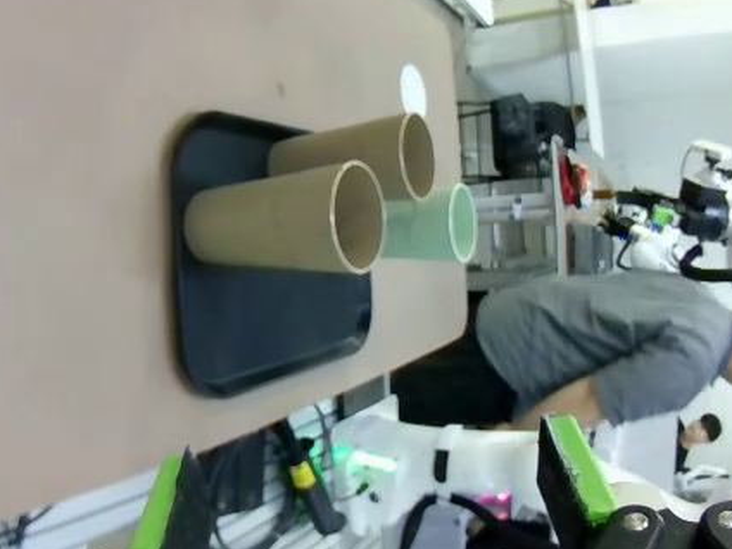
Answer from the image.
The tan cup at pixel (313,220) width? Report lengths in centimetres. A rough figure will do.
7 centimeters.
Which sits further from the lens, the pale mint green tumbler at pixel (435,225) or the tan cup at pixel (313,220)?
The pale mint green tumbler.
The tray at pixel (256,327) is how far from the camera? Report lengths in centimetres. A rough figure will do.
61 centimeters.
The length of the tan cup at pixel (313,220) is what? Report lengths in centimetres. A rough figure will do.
17 centimeters.
